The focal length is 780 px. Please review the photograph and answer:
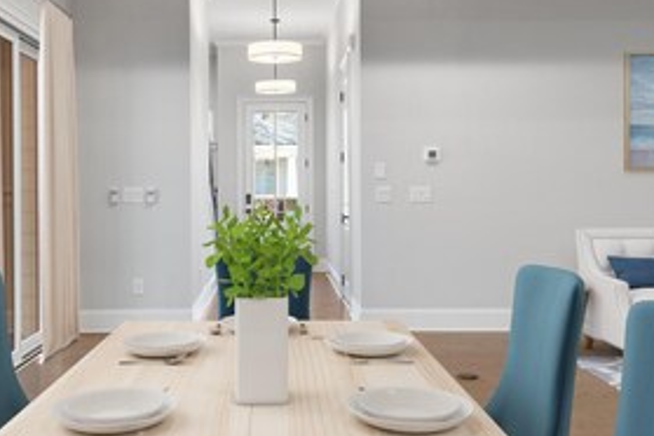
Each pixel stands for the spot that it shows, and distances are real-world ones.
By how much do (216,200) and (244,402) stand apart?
8241mm

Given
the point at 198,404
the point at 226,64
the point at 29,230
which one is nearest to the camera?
the point at 198,404

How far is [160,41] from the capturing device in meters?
5.93

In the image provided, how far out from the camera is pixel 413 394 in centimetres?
153

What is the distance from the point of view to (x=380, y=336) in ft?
6.84

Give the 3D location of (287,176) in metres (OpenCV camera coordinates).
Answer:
(-0.58, -0.58, 10.82)

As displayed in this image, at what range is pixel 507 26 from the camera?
19.9 feet

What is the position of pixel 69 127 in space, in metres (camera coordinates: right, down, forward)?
(-1.86, -0.65, 5.44)

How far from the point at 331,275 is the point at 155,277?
13.0 ft

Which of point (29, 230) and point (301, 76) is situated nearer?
point (29, 230)

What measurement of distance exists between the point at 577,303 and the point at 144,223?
4.64 m

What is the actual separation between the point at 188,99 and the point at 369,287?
2018mm

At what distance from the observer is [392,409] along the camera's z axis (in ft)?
4.88

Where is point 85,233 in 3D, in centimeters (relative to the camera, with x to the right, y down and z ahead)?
(-190, 12, 597)

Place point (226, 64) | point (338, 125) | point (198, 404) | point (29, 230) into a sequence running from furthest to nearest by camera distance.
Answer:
1. point (226, 64)
2. point (338, 125)
3. point (29, 230)
4. point (198, 404)

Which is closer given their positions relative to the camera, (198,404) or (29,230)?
(198,404)

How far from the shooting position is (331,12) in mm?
8670

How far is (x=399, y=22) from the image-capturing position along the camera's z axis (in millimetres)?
6011

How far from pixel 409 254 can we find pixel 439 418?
4714 millimetres

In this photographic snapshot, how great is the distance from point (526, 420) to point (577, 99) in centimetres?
462

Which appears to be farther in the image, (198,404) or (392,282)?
(392,282)

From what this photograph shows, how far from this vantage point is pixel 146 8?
5.91 meters

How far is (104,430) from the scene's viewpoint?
133cm
